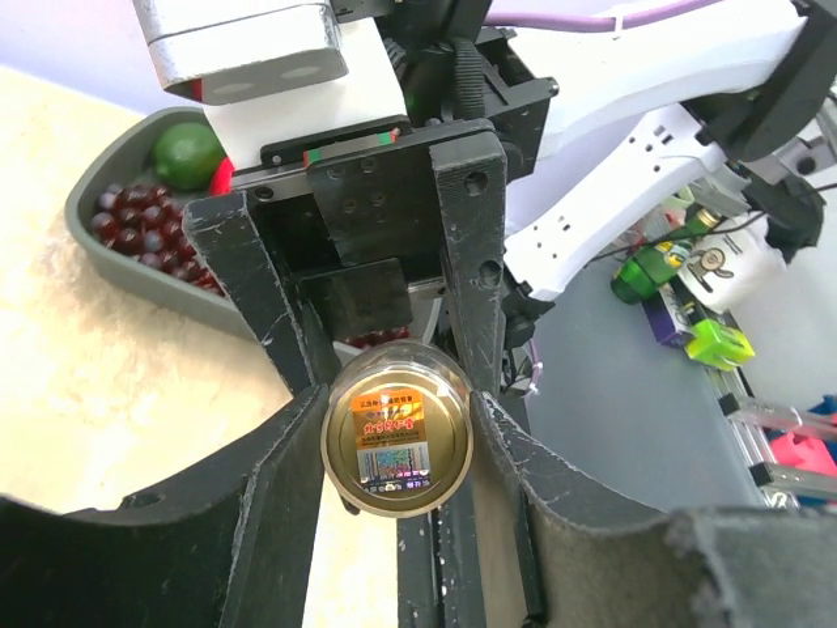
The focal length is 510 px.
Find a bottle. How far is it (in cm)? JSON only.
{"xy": [651, 264], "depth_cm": 80.3}
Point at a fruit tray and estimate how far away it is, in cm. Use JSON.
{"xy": [123, 164], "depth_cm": 49.2}
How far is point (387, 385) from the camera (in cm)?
13.2
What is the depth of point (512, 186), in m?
0.775
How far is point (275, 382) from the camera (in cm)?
48.2
